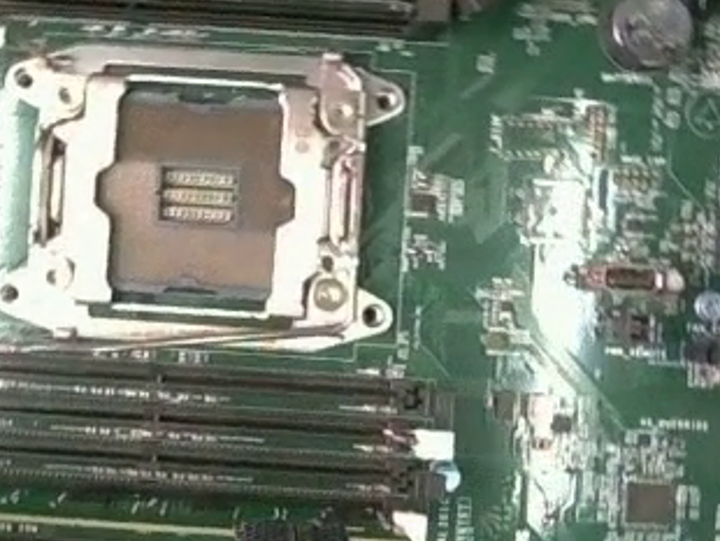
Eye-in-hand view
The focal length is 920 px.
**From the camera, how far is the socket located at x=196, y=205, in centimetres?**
Around 23 cm.

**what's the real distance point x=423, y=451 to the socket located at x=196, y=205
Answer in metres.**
Around 0.08 m.

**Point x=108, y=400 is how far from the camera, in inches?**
Around 9 in.

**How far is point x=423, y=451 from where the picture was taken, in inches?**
Around 9 in.

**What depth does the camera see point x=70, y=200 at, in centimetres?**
Around 23 cm.

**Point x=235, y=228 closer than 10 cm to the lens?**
No.

